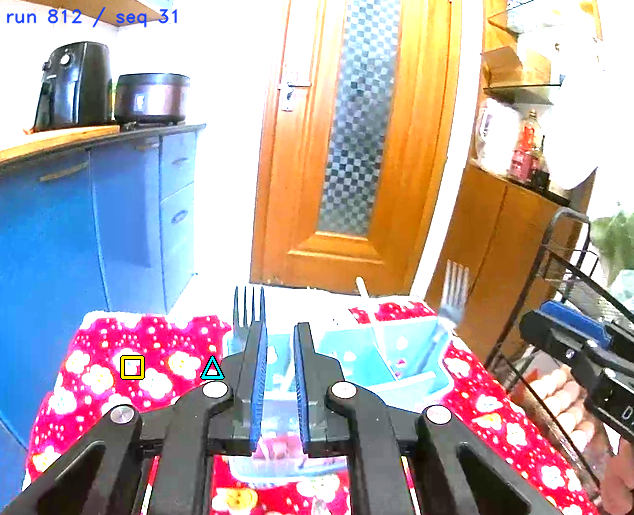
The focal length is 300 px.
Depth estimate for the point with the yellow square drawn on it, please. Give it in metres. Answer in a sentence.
The point with the yellow square drawn on it sits about 0.30 metres away.

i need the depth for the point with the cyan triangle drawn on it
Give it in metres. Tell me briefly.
0.34 metres.

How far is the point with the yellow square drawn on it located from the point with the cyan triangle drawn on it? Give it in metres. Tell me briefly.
About 0.10 metres.

